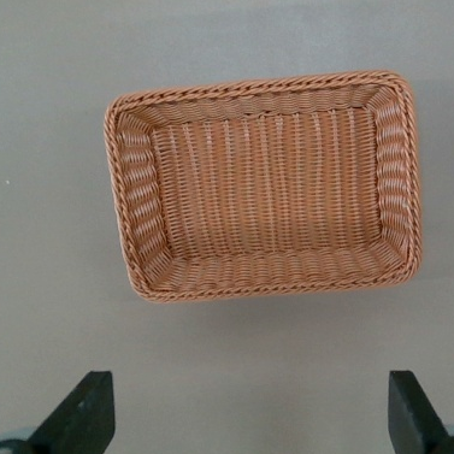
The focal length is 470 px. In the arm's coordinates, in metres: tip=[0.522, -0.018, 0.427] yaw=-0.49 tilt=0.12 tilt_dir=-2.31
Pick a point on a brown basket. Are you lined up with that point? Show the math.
Brown basket: pixel (263, 187)
Where the gripper would land: (283, 185)
Offset right in the image ~ -0.025 m
Offset up in the image ~ -0.001 m
Image right, in the arm's axes = (cos(yaw), sin(yaw)) = (cos(-0.49), sin(-0.49)) = (0.882, -0.471)
Image up, in the arm's axes = (-sin(yaw), cos(yaw)) = (0.471, 0.882)
Move = offset right * image right + offset up * image up = -0.025 * (0.882, -0.471) + (-0.001) * (0.471, 0.882) = (-0.023, 0.011) m
Goal = tip + move = (0.522, -0.018) + (-0.023, 0.011) = (0.499, -0.007) m
Length of the move = sqrt((-0.023)**2 + 0.011**2) = 0.025 m
Lined up (within 0.02 m)? 0.025 >= 0.02, so no
